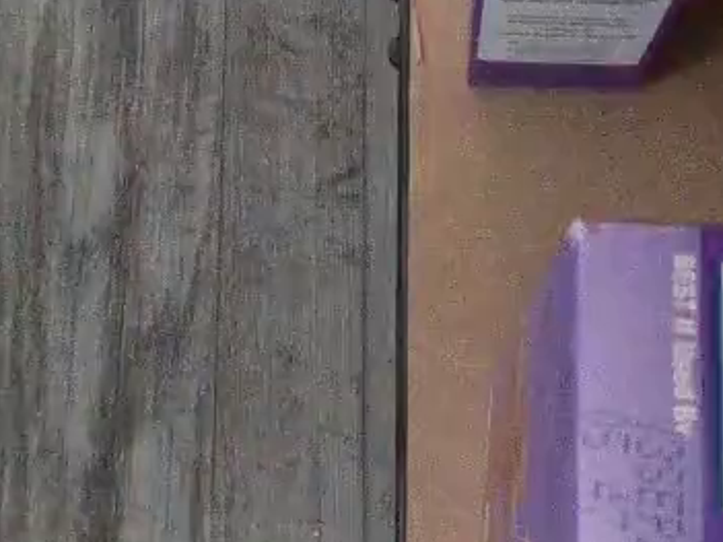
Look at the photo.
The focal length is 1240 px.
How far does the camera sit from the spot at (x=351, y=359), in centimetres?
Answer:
39.7 cm
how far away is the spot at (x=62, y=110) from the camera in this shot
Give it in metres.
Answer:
0.412 m
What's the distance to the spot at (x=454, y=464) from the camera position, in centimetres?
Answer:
32.2 cm
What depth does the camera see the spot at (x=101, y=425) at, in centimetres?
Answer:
39.6 cm
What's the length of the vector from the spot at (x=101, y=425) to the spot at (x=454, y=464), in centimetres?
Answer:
12.8 cm
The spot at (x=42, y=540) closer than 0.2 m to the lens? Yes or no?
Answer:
no
